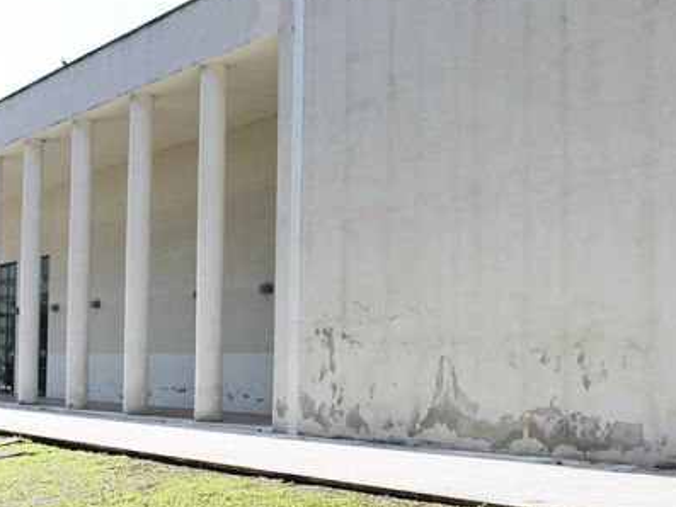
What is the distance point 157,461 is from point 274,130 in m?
12.4

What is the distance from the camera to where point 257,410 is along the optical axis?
830 inches

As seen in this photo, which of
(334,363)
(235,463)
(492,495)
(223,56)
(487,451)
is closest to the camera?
(492,495)

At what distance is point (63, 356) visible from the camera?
28.7 meters

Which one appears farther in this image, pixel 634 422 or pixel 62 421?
pixel 62 421

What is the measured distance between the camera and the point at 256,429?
15.6m

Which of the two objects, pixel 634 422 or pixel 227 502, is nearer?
pixel 227 502

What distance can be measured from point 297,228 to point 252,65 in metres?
4.04

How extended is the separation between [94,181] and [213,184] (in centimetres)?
1113

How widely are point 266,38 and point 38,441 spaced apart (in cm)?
758

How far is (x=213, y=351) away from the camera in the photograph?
1731 cm

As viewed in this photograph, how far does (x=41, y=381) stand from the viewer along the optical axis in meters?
29.6

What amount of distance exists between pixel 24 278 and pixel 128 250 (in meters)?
5.51

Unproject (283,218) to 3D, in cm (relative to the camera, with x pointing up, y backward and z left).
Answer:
(54, -1576, 85)

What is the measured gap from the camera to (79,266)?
21.3m

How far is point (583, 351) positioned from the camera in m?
11.6

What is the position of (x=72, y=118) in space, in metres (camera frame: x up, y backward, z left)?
(2.95, -21.96, 5.79)

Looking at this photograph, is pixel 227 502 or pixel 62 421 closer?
pixel 227 502

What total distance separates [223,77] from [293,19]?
94.8 inches

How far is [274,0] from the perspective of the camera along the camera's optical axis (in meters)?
16.5

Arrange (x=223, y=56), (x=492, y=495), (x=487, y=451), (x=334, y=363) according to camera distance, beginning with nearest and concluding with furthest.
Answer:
1. (x=492, y=495)
2. (x=487, y=451)
3. (x=334, y=363)
4. (x=223, y=56)

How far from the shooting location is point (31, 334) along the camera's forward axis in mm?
23265

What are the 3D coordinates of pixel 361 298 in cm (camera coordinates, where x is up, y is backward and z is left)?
(-64, -1442, -33)
